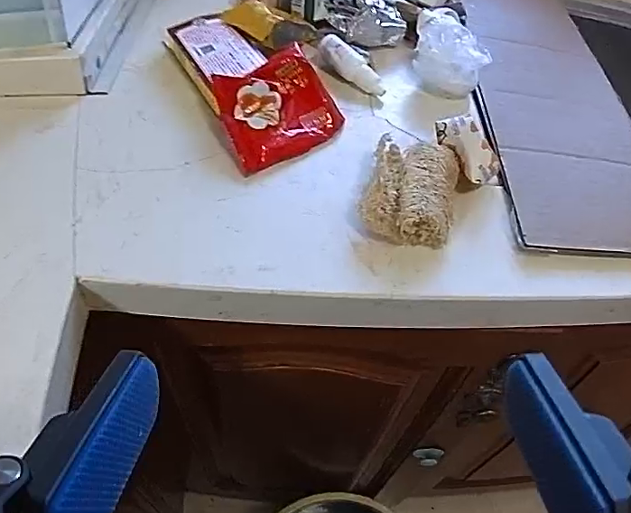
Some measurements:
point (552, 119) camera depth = 47.1 cm.
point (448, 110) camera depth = 47.2 cm.
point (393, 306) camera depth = 36.2 cm.
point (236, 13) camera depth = 47.1 cm.
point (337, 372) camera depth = 46.0 cm.
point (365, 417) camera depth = 55.1 cm.
